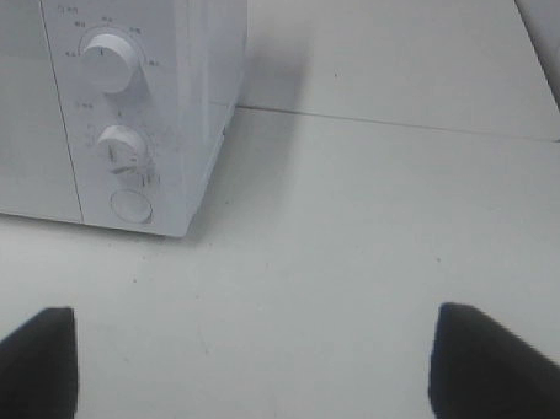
Operator: Any idea how wide the timer knob at <111, 59> is?
Robot: 3.7 cm.
Operator: Taking depth into account, what's the distance between the timer knob at <111, 59> and the microwave at <53, 60>?
Robot: 5.5 cm.
Operator: Depth to the microwave at <53, 60>, please.
Robot: 44.3 cm.
